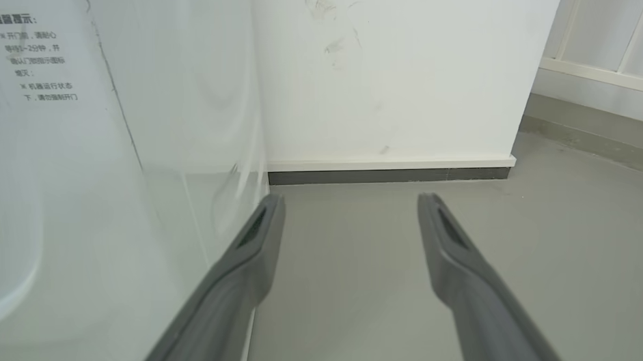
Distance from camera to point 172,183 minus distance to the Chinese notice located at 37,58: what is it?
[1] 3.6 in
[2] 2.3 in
1
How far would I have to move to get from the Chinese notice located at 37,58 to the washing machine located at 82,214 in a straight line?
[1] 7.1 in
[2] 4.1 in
2
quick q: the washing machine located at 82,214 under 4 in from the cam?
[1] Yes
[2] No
2
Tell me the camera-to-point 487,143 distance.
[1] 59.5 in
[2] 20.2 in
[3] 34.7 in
3
